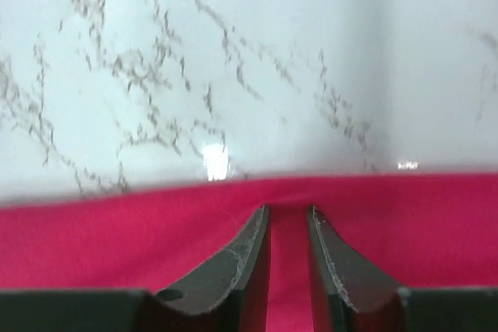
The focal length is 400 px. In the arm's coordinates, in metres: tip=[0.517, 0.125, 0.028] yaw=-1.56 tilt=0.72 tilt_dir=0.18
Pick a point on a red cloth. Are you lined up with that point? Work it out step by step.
Red cloth: pixel (439, 230)
Going straight down, the gripper lands at: (289, 215)
Error right in the image ≈ 0.056 m
Error up in the image ≈ -0.004 m
Image right, in the arm's axes = (cos(yaw), sin(yaw)) = (cos(-1.56), sin(-1.56)) = (0.011, -1.000)
Image up, in the arm's axes = (-sin(yaw), cos(yaw)) = (1.000, 0.011)
Move = error right * image right + error up * image up = 0.056 * (0.011, -1.000) + (-0.004) * (1.000, 0.011) = (-0.003, -0.056) m
Goal = tip + move = (0.517, 0.125) + (-0.003, -0.056) = (0.514, 0.069) m
Distance to move = sqrt((-0.003)^2 + (-0.056)^2) = 0.056 m
Lined up (within 0.02 m)? 0.056 >= 0.02, so no
